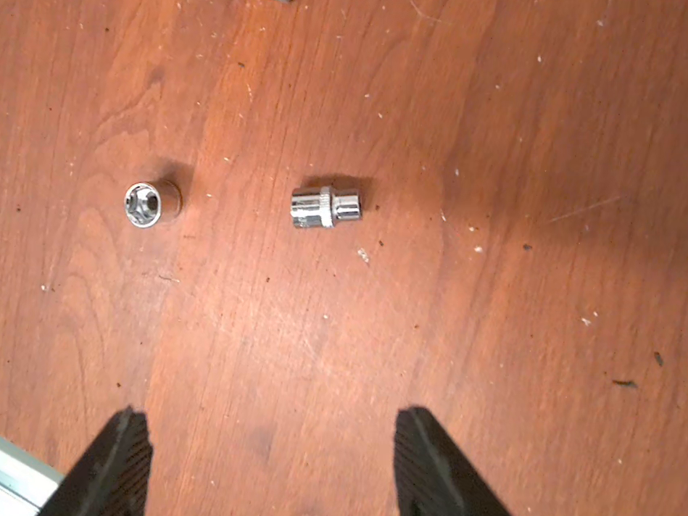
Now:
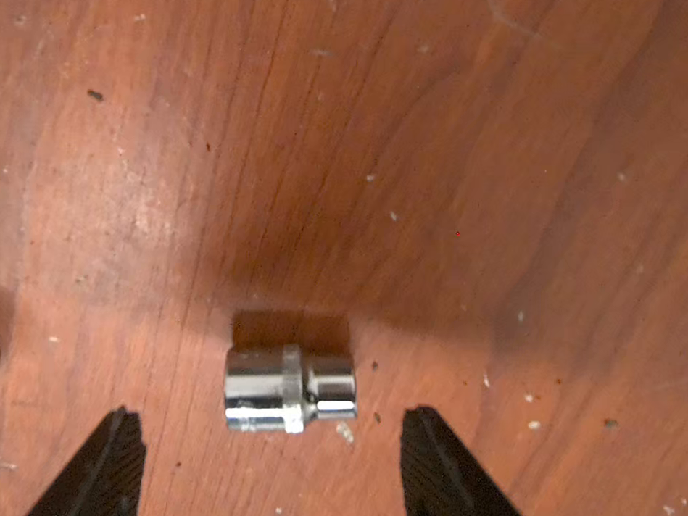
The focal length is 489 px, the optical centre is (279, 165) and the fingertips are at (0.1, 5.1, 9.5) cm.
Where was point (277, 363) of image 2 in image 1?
[317, 191]
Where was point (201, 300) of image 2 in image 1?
[284, 169]
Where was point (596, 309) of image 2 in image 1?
[500, 166]
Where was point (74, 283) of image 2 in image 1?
[223, 161]
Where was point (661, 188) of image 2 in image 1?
[520, 91]
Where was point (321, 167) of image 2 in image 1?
[342, 91]
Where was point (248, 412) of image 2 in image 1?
[302, 213]
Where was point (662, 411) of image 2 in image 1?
[559, 238]
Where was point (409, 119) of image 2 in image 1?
[383, 65]
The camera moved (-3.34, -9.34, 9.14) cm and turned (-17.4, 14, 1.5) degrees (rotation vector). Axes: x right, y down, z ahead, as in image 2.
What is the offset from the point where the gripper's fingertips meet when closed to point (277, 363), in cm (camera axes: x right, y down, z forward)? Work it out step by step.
Same point in image 1: (317, 191)
Lens distortion: small
Corrected for the turn = (317, 191) rotated by (17.4, -14, -1.5) degrees = (194, 39)
Parallax in y = 39 - 363 = -324 px
Pixels from centre = 39 - 165 = -126 px
Depth = (focal length × move down - pixels from centre × move ahead) / parallax = (489 × (-9.34) - (-126) × 9.14) / (-324) = (-4567.26 - (-1151.64)) / (-324) = -3415.62 / (-324) = 10.5 cm
Right of the camera ≈ 0.0 cm
Down from the camera ≈ 4.0 cm
Offset = (right, down, depth) - fingertips = (0.0, 4.0, 10.5) - (0.1, 5.1, 9.5) = (-0.1, -1.1, 1.0) cm
Between the fingers? maybe
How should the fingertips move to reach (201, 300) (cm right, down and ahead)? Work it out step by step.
Same point in image 1: (284, 169)
Lens distortion: small
Corrected for the turn = (284, 169) rotated by (17.4, -14, -1.5) degrees = (157, 15)
Parallax in y = 15 - 300 = -285 px
Pixels from centre = 15 - 165 = -150 px
Depth = (focal length × move down - pixels from centre × move ahead) / parallax = (489 × (-9.34) - (-150) × 9.14) / (-285) = (-4567.26 - (-1371)) / (-285) = -3196.26 / (-285) = 11.2 cm
Right of the camera ≈ -1.8 cm
Down from the camera ≈ 2.9 cm
Offset = (right, down, depth) - fingertips = (-1.8, 2.9, 11.2) - (0.1, 5.1, 9.5) = (-1.9, -2.2, 1.7) cm
Between the fingers? no
